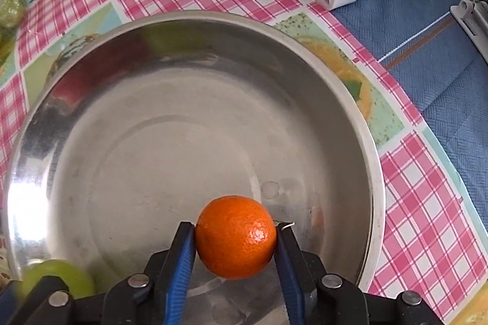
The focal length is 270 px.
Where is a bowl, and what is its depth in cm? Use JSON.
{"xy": [178, 111], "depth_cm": 17.4}
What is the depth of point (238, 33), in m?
0.15
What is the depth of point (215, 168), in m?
0.16
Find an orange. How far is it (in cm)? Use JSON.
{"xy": [234, 233], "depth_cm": 10.3}
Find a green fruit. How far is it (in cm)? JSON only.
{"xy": [82, 287], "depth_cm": 12.5}
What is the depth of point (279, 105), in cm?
16.0
